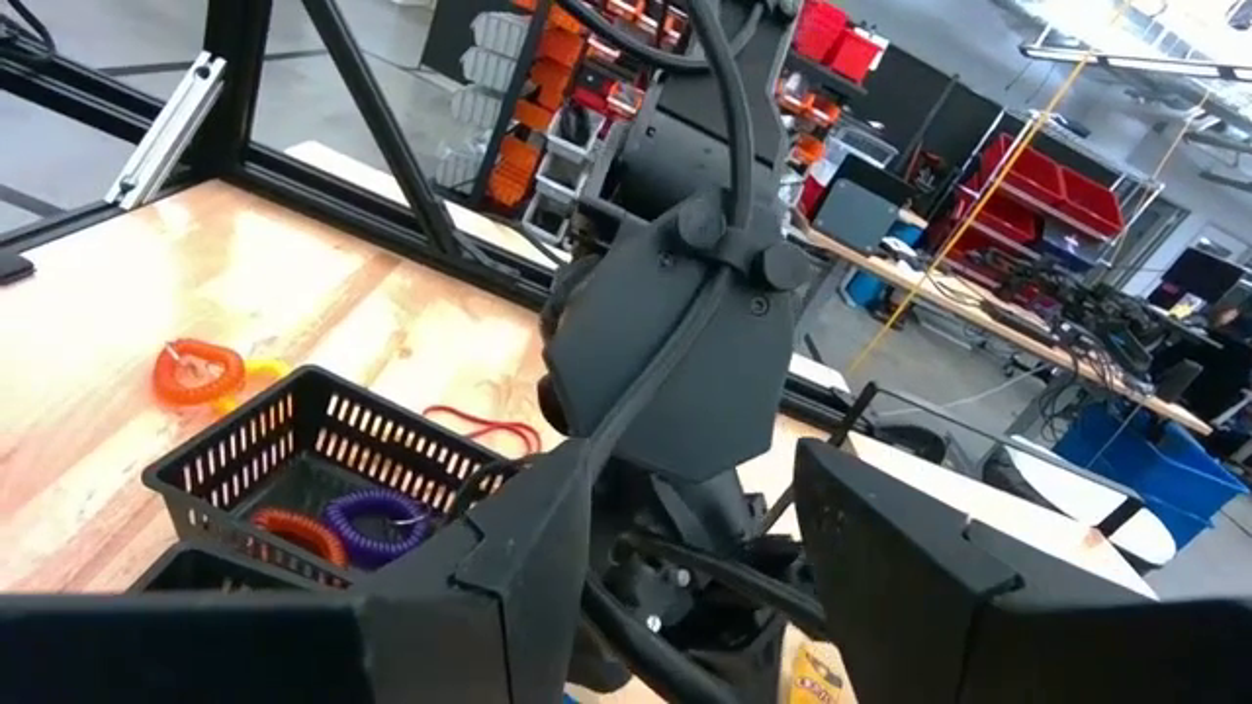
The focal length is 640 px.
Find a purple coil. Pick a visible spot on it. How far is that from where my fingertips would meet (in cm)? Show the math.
Where the fingertips would meet: at (690, 462), depth ≈ 10.9 cm
Purple coil: at (384, 505), depth ≈ 35.4 cm
Forward = object depth − fingertip depth = 35.4 − 10.9 = 24.5 cm
Right of the fingertips ≈ -14.8 cm
Down from the fingertips ≈ 6.6 cm
Total distance = √(forward² + right² + down²) = √(24.5² + (-14.8)² + 6.6²) = 29.4 cm
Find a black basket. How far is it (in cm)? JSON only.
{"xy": [319, 440], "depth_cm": 36.4}
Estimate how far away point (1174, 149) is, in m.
4.063
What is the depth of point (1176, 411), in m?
2.337
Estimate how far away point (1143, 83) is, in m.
4.044
